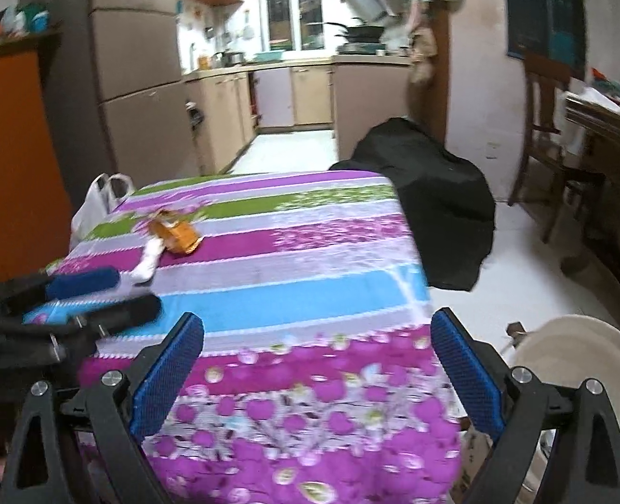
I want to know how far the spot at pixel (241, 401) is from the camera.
219 mm
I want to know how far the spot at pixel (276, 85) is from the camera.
2776 mm
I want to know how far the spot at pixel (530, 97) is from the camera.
1111 mm
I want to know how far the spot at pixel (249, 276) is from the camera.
347 mm
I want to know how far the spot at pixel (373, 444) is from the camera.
183 mm
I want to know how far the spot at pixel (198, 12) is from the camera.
2144 mm
